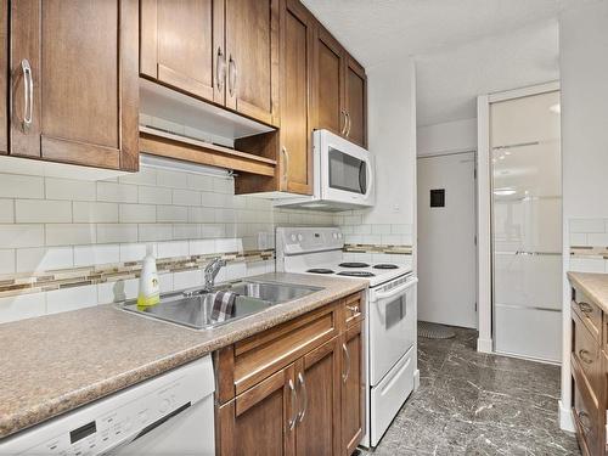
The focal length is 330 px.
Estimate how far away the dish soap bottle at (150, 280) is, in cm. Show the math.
Edge pixels: (152, 246), (143, 308)
True size ≈ 23.8 cm
Size in pixels = √((152 − 143)² + (308 − 246)²) = 63 px
Distance = focal length × true size ÷ size in pixels = 330 × 23.8 ÷ 63 = 124.7 cm
